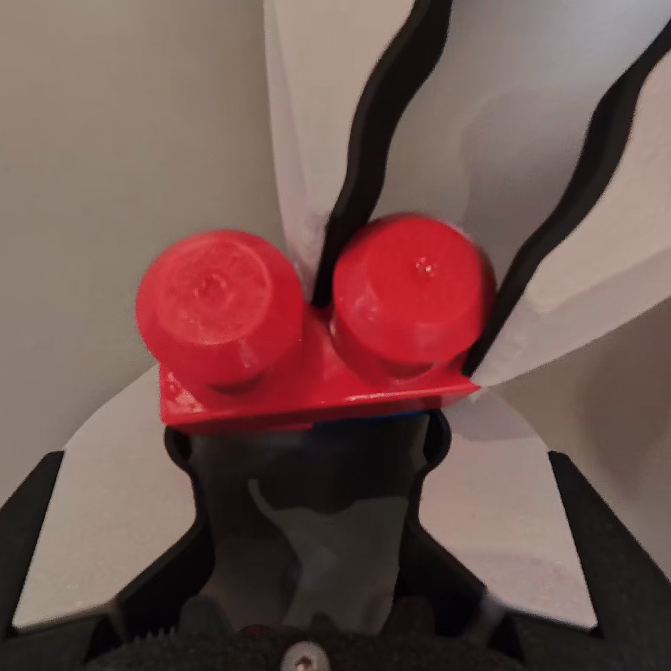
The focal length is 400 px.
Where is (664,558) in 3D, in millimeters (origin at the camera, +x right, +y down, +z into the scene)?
(113, 78, 136)

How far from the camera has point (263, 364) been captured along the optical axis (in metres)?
0.064

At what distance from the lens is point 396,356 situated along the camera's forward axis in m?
0.066

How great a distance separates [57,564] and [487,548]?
7.0cm

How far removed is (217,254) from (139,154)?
13.0 centimetres

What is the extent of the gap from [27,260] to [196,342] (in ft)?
0.430

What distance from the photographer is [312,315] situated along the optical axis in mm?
81

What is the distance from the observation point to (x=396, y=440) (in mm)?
140

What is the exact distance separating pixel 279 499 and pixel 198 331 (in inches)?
3.54

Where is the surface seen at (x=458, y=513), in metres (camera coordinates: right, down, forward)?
(0.022, 0.033, 0.071)

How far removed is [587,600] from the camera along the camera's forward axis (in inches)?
2.26

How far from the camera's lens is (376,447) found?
5.45 inches

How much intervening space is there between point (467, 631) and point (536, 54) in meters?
0.223

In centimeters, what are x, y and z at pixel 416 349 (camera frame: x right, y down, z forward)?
(1.2, 0.3, 6.5)

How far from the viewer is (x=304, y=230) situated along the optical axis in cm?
6.9

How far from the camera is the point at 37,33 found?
0.579 feet

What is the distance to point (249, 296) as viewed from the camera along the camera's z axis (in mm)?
62
